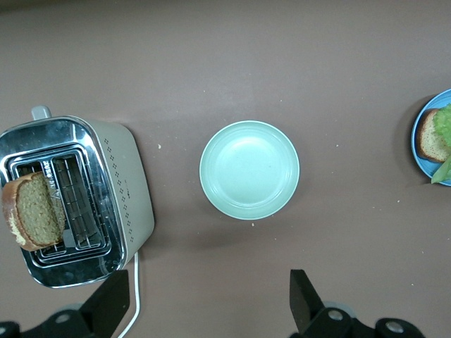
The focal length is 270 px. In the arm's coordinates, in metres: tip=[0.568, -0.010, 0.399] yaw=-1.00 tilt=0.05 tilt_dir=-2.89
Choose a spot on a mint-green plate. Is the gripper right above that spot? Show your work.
Mint-green plate: at (249, 169)
Going straight down, the gripper lands at: (225, 176)
Offset right in the picture ≈ 0.049 m
Offset up in the picture ≈ 0.013 m
Picture right, in the arm's axes = (cos(yaw), sin(yaw)) = (cos(-1.00), sin(-1.00)) = (0.540, -0.841)
Picture up, in the arm's axes = (-sin(yaw), cos(yaw)) = (0.841, 0.540)
Move = offset right × picture right + offset up × picture up = 0.049 × (0.540, -0.841) + 0.013 × (0.841, 0.540) = (0.037, -0.034) m
Target = tip + move = (0.568, -0.010) + (0.037, -0.034) = (0.605, -0.044) m
Distance to move = √(0.037² + (-0.034)²) = 0.050 m
Lined up (within 0.02 m)? 0.050 ≥ 0.02, so no
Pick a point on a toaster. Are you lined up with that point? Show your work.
Toaster: at (88, 160)
Going straight down, the gripper lands at: (225, 176)
Offset right in the picture ≈ -0.187 m
Offset up in the picture ≈ 0.053 m
Picture right, in the arm's axes = (cos(yaw), sin(yaw)) = (cos(-1.00), sin(-1.00)) = (0.540, -0.841)
Picture up, in the arm's axes = (-sin(yaw), cos(yaw)) = (0.841, 0.540)
Move = offset right × picture right + offset up × picture up = -0.187 × (0.540, -0.841) + 0.053 × (0.841, 0.540) = (-0.056, 0.186) m
Target = tip + move = (0.568, -0.010) + (-0.056, 0.186) = (0.512, 0.176) m
Distance to move = √((-0.056)² + 0.186²) = 0.194 m
Lined up (within 0.02 m)? 0.194 ≥ 0.02, so no
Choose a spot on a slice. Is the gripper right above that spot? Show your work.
Slice: at (32, 213)
Going straight down, the gripper lands at: (225, 176)
Offset right in the picture ≈ -0.256 m
Offset up in the picture ≈ -0.015 m
Picture right, in the arm's axes = (cos(yaw), sin(yaw)) = (cos(-1.00), sin(-1.00)) = (0.540, -0.841)
Picture up, in the arm's axes = (-sin(yaw), cos(yaw)) = (0.841, 0.540)
Move = offset right × picture right + offset up × picture up = -0.256 × (0.540, -0.841) + (-0.015) × (0.841, 0.540) = (-0.151, 0.207) m
Target = tip + move = (0.568, -0.010) + (-0.151, 0.207) = (0.417, 0.197) m
Distance to move = √((-0.151)² + 0.207²) = 0.256 m
Lined up (within 0.02 m)? 0.256 ≥ 0.02, so no
